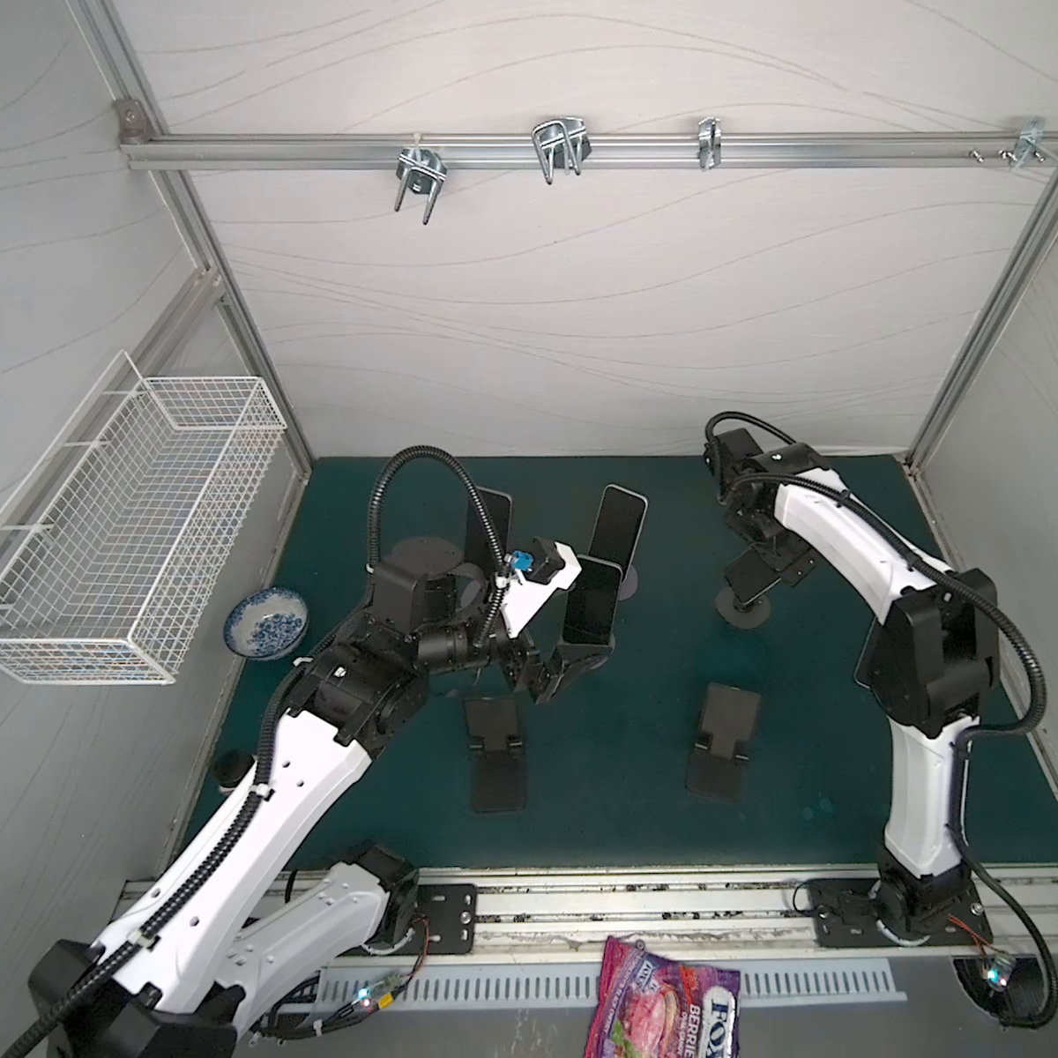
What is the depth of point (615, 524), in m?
0.974
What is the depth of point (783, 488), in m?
0.664
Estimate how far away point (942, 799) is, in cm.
60.8
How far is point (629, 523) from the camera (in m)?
0.964
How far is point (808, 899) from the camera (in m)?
0.775
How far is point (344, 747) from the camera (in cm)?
46.7
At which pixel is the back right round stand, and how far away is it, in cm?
(750, 614), 103.1 cm
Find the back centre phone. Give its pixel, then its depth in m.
(622, 515), 0.972 m
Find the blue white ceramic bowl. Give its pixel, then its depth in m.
(279, 617), 0.998 m
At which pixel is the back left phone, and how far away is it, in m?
(486, 526), 0.552 m
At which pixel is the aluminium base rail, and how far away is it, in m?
(736, 912), 0.769 m
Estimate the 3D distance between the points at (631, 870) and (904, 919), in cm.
30.5
